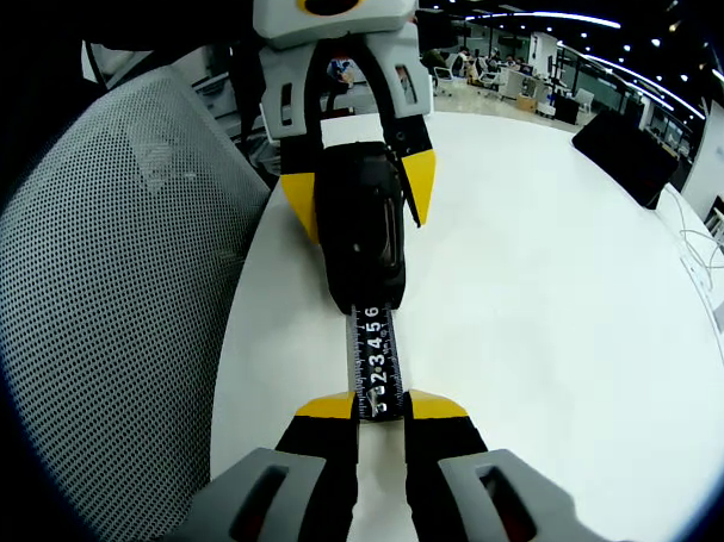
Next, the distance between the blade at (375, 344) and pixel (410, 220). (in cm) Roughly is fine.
12 cm

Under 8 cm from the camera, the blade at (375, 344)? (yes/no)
no

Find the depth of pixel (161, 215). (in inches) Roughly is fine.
6 in

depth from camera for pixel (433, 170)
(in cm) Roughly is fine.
14 cm

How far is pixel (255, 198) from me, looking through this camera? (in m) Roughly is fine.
0.25 m

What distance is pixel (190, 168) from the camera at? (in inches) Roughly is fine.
7 in

